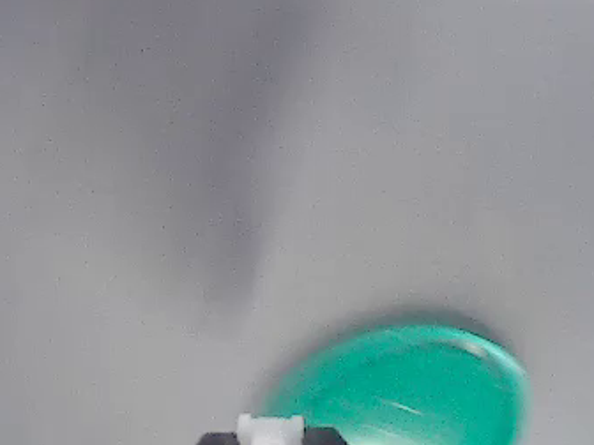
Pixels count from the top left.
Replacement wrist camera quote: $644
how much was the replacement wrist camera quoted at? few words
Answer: $644
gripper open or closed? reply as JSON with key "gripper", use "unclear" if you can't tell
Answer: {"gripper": "unclear"}
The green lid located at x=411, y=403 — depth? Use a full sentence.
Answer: The green lid located at x=411, y=403 appears at a camera distance of 12.8 centimetres.
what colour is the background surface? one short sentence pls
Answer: The background surface is grey.
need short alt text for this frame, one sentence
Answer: A glossy green rounded object sits at the lower right of a plain, shadowed surface.
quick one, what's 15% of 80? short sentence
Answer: 15% of 80 is 12.
